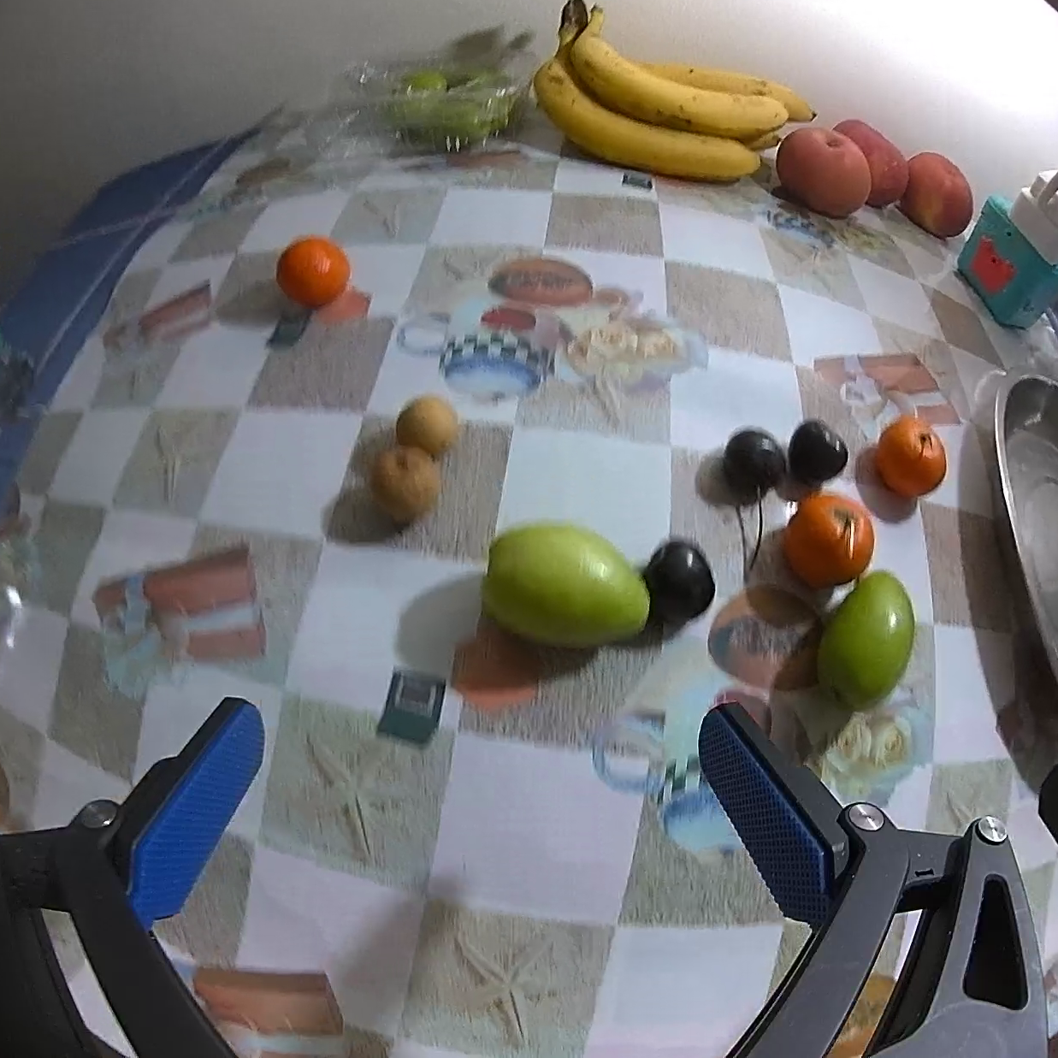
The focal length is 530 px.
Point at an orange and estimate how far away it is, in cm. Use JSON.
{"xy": [313, 268], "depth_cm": 23.1}
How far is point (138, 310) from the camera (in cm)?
28.9
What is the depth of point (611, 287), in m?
0.241
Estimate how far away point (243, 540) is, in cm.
20.5
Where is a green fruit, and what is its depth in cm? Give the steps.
Pixel: (555, 585)
Edges: (487, 572), (648, 599)
Apparent span = sqrt((648 - 487)^2 + (599 - 572)^2) = 163 px
True span: about 5.0 cm
Distance from the camera = focal length * true span / apparent span = 530 * 5.0 / 163 = 16.3 cm
